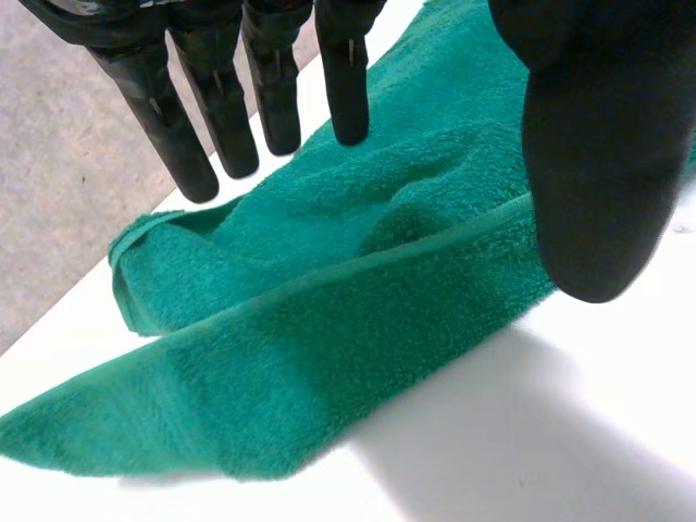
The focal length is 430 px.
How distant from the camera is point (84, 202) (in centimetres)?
63.6

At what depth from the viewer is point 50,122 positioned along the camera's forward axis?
0.589 meters

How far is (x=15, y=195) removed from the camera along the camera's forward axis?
0.591 meters

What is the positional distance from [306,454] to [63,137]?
62.0 centimetres

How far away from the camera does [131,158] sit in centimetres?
65.3

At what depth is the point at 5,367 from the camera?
573 mm

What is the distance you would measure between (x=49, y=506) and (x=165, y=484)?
4.56 inches

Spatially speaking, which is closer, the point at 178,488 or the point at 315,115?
the point at 178,488

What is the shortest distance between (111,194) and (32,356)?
0.840ft

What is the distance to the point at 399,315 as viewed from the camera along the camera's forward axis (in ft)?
0.667

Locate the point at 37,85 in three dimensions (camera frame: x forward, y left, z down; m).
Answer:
(0.571, 0.421, -0.243)

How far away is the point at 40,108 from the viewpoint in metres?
0.580

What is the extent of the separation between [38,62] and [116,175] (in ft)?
0.554

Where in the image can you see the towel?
[326, 326]

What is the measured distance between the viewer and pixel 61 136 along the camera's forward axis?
60.0 centimetres

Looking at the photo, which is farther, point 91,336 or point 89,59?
point 89,59

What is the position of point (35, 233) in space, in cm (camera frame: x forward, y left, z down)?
(61.4, 45.6, -4.6)

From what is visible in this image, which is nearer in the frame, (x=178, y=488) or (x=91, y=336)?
(x=178, y=488)
